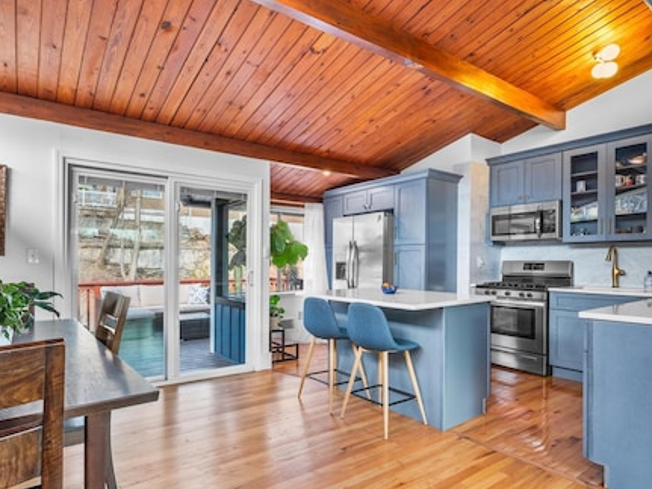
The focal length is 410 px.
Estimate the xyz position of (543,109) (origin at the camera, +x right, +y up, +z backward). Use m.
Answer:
(2.24, 1.39, -4.63)

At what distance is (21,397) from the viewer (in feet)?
2.40

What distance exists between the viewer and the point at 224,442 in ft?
8.14

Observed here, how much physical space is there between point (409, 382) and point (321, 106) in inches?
100

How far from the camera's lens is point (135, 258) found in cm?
361

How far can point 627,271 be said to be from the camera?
4.44 metres

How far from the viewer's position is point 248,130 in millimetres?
4069

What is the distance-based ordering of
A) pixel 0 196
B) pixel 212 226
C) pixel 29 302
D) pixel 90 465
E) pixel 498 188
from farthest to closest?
1. pixel 498 188
2. pixel 212 226
3. pixel 0 196
4. pixel 29 302
5. pixel 90 465

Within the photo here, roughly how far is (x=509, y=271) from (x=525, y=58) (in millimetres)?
2443

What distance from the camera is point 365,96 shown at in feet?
12.9

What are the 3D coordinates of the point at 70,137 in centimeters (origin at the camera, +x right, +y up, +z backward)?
(-208, 87, -319)

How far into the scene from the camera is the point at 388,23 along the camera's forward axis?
3012mm

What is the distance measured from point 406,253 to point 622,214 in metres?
2.03

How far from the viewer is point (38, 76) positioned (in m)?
2.84

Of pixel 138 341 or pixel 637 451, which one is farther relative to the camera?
pixel 138 341

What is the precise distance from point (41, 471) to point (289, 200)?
16.7 feet

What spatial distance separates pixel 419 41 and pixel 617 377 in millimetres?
2537

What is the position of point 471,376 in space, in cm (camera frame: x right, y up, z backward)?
(102, -95, -306)

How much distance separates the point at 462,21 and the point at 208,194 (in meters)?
2.59

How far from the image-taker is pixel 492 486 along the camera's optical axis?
2.14m

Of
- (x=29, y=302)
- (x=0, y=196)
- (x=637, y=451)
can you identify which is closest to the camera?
(x=29, y=302)

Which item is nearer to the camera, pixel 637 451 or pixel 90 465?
pixel 90 465

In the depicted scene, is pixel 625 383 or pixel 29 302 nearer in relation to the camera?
pixel 29 302
